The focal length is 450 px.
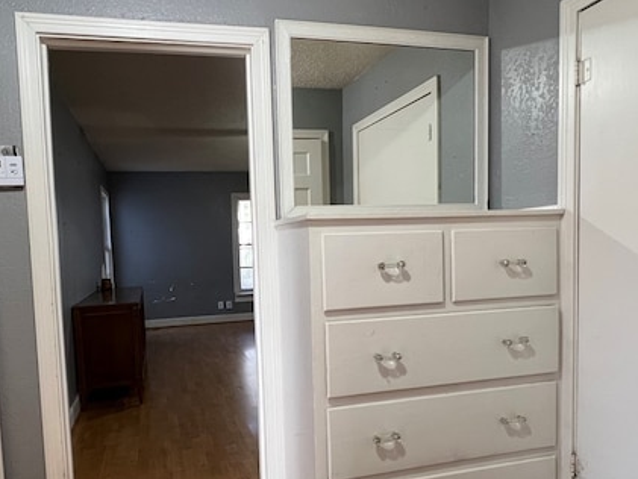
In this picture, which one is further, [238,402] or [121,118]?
[121,118]

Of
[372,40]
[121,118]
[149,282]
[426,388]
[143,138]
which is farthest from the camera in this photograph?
[149,282]

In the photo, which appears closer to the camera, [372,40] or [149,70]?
[372,40]

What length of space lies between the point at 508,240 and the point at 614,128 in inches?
17.4

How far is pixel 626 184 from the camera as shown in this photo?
1510 millimetres

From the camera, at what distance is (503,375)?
1.59m

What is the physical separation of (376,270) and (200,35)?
1029 mm

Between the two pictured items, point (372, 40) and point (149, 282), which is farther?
point (149, 282)

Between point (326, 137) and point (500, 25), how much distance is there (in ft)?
2.71

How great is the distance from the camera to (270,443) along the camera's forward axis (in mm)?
1685

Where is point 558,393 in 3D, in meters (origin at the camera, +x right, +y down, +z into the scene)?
(0.85, 0.56, 1.68)

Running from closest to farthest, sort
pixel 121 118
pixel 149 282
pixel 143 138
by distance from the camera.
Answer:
pixel 121 118 < pixel 143 138 < pixel 149 282

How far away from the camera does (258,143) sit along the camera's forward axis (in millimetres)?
1676

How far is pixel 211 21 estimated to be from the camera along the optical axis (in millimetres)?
1633

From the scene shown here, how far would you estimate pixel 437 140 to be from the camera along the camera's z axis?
1.97 m

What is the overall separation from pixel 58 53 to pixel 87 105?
0.90 metres

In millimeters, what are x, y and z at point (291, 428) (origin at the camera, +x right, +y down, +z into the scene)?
(-104, 698, 1593)

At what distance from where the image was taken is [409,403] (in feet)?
4.79

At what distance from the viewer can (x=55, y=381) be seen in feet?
4.68

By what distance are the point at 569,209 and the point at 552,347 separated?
1.59 ft

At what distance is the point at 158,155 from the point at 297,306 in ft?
14.5

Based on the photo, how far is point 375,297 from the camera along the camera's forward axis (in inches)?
55.7

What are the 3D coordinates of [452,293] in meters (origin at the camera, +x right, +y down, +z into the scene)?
(0.43, 0.18, 1.52)
